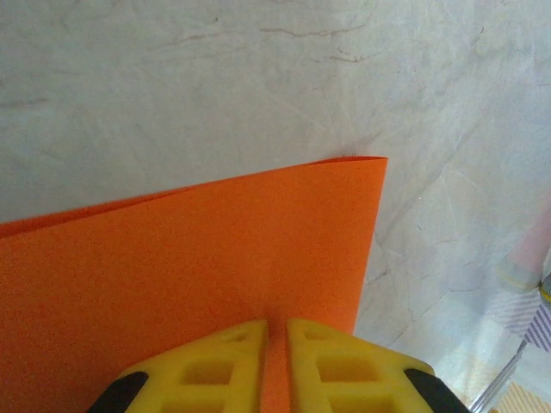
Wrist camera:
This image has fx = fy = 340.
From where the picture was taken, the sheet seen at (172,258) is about 6.5 cm away.
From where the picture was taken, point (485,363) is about 36.5 cm away.
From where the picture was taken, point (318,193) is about 8.4 cm away.
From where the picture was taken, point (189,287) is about 7.0 cm away.
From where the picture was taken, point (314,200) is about 8.4 cm away.
